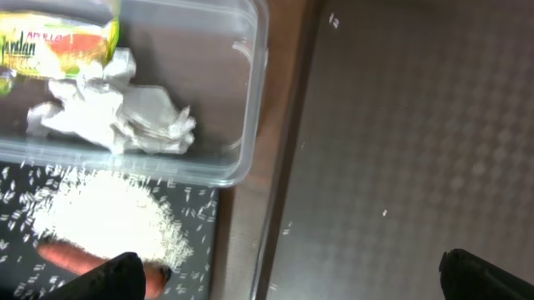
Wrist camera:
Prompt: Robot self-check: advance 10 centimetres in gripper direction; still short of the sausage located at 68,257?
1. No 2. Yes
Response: 2.

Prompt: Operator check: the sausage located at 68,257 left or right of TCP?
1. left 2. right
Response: 1.

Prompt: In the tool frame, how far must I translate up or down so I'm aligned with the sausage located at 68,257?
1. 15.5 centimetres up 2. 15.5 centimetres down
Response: 2.

